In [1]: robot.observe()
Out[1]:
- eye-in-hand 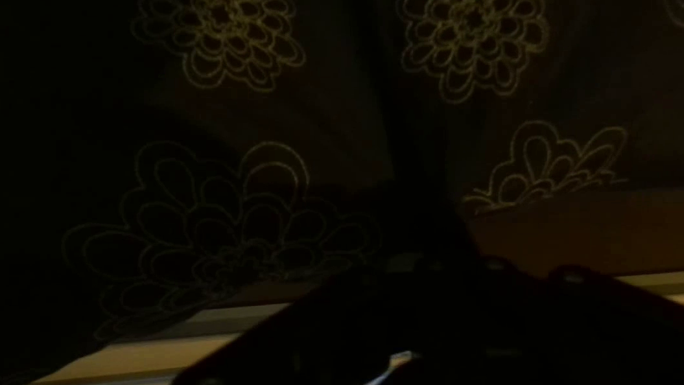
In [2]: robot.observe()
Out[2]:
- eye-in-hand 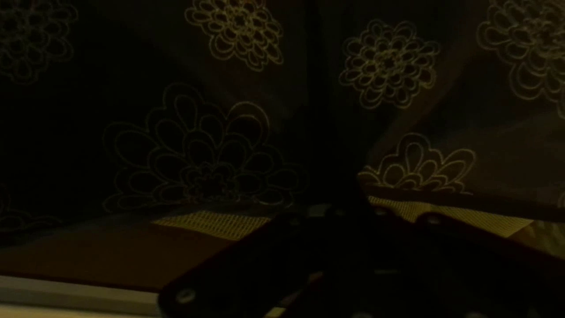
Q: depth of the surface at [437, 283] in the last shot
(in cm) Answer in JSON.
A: {"result_cm": 8.1}
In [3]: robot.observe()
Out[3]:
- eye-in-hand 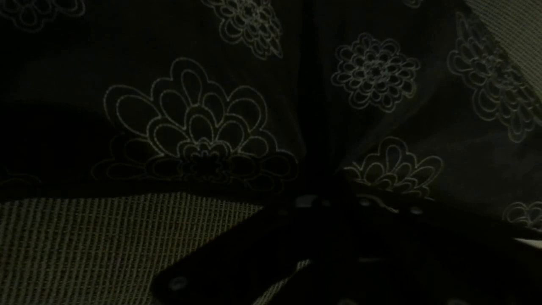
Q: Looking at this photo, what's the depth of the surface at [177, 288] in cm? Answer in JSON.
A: {"result_cm": 8.3}
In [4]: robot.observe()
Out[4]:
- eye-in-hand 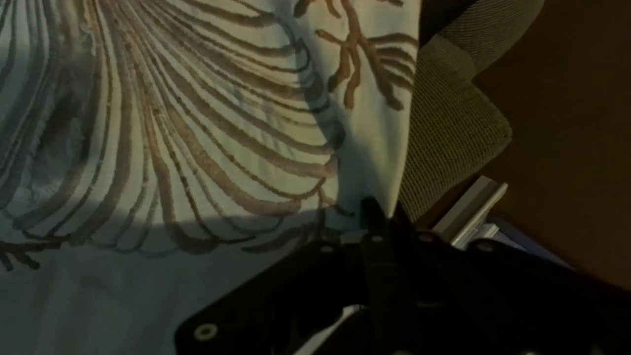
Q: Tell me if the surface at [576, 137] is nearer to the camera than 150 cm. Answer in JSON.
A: {"result": true}
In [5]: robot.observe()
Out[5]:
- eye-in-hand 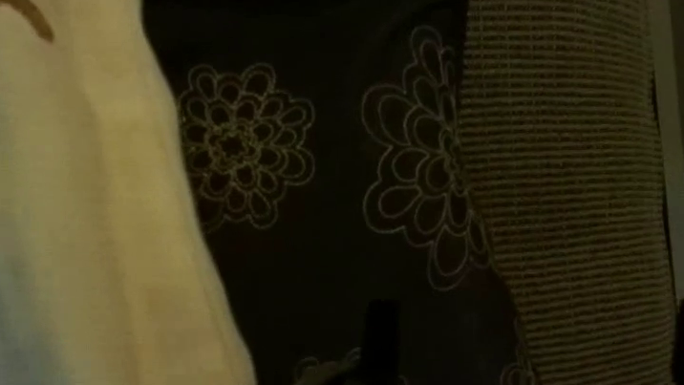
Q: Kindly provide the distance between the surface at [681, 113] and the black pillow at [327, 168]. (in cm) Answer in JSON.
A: {"result_cm": 58.1}
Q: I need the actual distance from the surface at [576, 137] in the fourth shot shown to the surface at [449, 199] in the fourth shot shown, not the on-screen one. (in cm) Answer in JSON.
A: {"result_cm": 26.9}
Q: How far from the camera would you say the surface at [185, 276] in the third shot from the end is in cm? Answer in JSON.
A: {"result_cm": 8.7}
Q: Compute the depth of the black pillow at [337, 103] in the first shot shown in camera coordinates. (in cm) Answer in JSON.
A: {"result_cm": 14.7}
